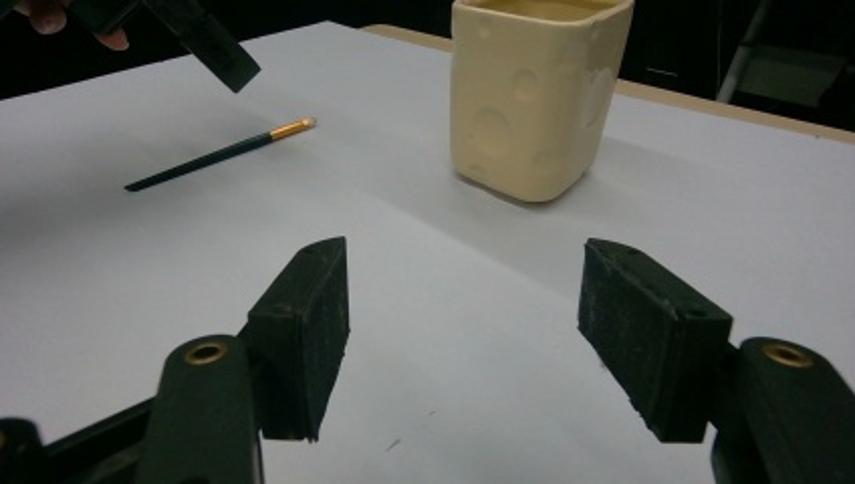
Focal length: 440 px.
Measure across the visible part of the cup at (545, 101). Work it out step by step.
Physical span ≈ 9.6 cm
Edges: (450, 101), (609, 101)
Apparent span = 609 − 450 = 159 px
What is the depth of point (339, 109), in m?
0.401
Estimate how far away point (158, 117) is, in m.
0.394
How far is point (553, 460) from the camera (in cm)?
15.8
